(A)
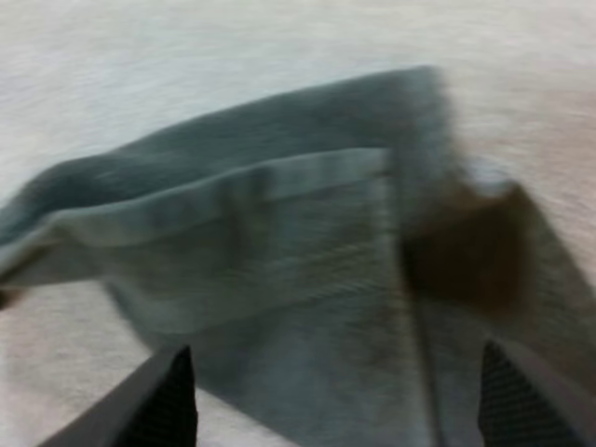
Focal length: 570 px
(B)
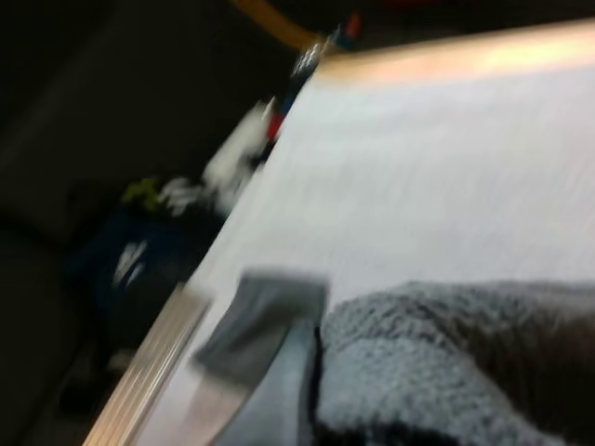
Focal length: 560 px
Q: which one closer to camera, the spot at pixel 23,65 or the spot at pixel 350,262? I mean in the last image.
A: the spot at pixel 350,262
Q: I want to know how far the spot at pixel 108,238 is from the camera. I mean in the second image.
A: Depth: 140.5 centimeters.
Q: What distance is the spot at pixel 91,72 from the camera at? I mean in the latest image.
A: Approximately 139.3 centimeters.
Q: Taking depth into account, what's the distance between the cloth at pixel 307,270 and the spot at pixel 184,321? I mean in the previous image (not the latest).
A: The distance is about 7.0 centimeters.
